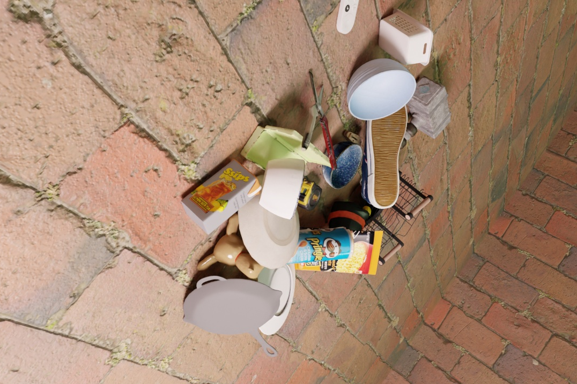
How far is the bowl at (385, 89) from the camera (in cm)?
105.5
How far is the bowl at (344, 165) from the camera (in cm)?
112.5
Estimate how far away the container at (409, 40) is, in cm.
103.1
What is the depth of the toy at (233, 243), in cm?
97.5
